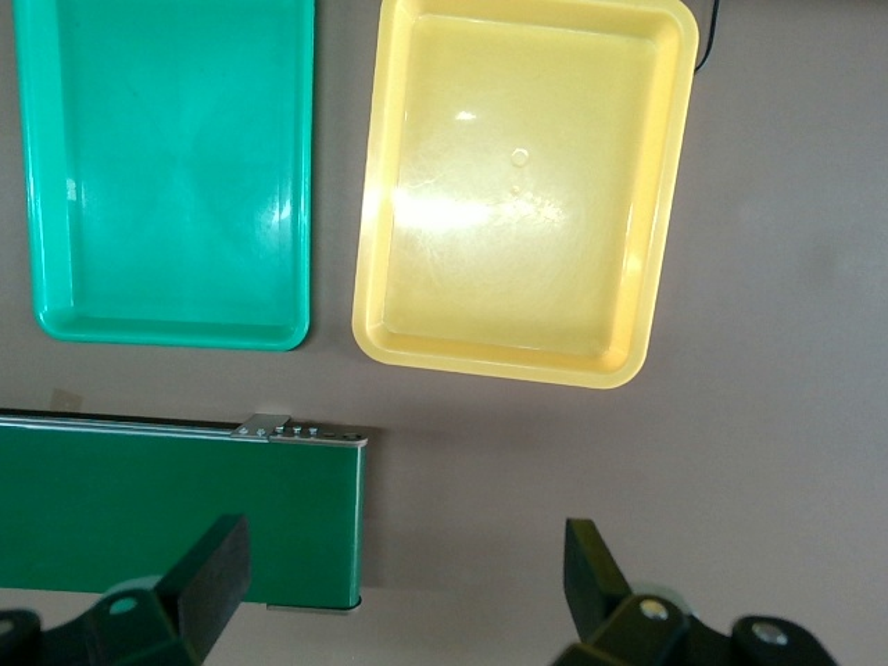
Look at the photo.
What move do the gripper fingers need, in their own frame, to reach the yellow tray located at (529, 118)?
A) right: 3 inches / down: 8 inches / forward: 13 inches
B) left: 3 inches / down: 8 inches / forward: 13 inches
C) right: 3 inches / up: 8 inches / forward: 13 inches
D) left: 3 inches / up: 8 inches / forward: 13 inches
C
